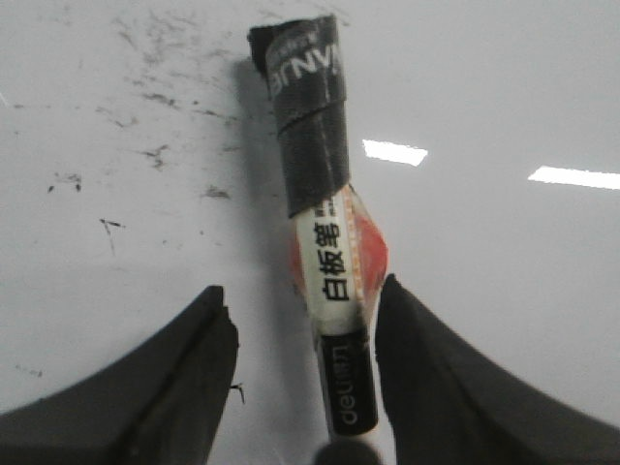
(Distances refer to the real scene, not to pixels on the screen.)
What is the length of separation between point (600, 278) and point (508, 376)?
113 millimetres

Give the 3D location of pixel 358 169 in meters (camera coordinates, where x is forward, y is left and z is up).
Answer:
(0.147, -0.015, 0.013)

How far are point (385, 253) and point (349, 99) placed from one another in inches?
1.87

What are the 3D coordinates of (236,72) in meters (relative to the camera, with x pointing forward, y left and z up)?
(0.137, 0.021, 0.040)

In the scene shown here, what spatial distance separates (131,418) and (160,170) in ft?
0.275

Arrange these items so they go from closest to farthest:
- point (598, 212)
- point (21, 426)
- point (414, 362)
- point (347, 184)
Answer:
point (21, 426), point (414, 362), point (347, 184), point (598, 212)

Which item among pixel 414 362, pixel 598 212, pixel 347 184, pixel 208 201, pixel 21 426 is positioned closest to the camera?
pixel 21 426

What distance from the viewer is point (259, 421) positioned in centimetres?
14.9

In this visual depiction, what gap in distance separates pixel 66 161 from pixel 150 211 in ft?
0.085

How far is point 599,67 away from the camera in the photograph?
6.24 inches

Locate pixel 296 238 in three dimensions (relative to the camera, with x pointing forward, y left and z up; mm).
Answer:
(120, 4, -7)

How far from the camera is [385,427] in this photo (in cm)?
15.2

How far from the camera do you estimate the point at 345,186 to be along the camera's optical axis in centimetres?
11.6

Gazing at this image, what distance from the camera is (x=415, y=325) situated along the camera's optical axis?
0.099 m

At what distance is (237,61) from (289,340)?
85 millimetres

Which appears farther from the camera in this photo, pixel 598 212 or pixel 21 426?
pixel 598 212

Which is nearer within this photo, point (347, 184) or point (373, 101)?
point (347, 184)

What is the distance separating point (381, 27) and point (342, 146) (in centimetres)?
5.0

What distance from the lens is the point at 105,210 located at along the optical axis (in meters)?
0.134

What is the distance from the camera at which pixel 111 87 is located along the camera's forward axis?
0.132 meters

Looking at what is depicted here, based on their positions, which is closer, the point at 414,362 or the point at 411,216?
the point at 414,362

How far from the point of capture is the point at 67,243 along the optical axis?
13.4 cm

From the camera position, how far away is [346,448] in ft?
0.372
